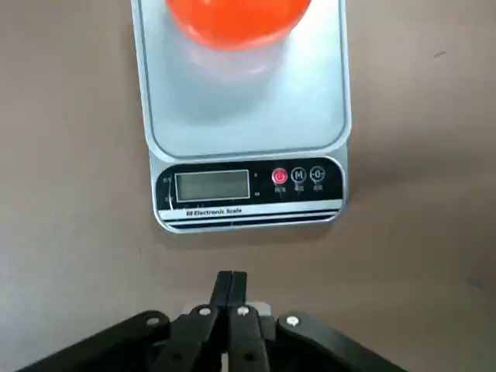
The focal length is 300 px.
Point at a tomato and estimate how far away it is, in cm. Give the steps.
Position in the image: (236, 19)
Endpoints: (177, 25), (296, 25)
Apparent span = 296 - 177 = 119 px
Physical span ≈ 6.6 cm
Depth = focal length · physical span / apparent span = 300 · 6.6 / 119 = 16.6 cm
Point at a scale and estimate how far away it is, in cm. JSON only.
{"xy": [244, 108], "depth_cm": 20.8}
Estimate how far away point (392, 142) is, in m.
0.254
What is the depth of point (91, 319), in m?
0.248
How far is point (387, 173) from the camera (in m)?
0.255
